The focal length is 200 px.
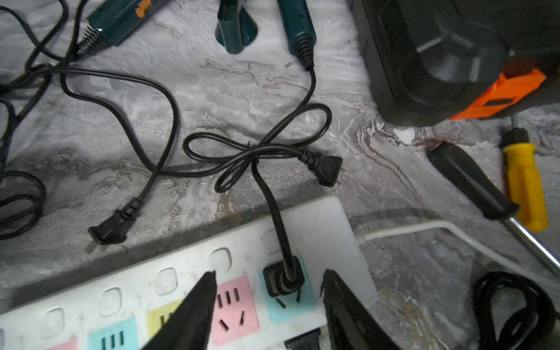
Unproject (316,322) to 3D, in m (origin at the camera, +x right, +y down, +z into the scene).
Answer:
(0.031, 0.098, 0.136)

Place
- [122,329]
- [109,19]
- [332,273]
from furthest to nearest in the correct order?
[109,19], [122,329], [332,273]

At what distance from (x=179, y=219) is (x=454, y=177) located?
0.262 meters

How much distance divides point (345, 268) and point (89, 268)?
0.224 metres

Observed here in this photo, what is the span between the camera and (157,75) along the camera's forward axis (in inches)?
9.43

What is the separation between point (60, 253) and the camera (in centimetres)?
18.2

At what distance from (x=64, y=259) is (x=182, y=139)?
0.148 meters

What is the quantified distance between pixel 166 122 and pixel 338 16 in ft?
0.815

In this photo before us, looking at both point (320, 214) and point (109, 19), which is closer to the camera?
point (320, 214)

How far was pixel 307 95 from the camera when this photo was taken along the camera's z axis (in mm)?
214

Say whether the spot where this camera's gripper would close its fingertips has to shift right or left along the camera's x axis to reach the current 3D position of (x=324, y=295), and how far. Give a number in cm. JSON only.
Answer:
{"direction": "right", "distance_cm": 2.5}

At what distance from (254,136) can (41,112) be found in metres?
0.253

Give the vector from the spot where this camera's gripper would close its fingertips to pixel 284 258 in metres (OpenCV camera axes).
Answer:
(0.007, -0.006, 0.011)

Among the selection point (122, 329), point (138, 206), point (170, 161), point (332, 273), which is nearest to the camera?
point (332, 273)

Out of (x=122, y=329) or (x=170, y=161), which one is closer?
(x=122, y=329)

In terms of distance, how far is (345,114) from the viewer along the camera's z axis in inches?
8.47

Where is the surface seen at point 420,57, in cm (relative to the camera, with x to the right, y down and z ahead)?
(11.2, -8.0, 14.7)

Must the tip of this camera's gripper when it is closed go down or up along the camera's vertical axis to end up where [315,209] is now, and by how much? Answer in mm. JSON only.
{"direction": "up", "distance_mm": 22}

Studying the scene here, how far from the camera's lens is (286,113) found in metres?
0.218

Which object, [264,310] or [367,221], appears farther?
[367,221]

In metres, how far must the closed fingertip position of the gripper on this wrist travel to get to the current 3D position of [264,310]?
0.060

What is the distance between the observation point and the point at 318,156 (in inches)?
6.80

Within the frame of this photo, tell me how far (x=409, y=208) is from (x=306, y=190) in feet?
0.323

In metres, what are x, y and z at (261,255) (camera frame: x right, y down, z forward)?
(-0.007, 0.060, 0.149)

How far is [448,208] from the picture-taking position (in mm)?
183

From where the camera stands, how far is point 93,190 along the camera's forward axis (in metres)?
0.199

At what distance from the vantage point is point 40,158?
0.692ft
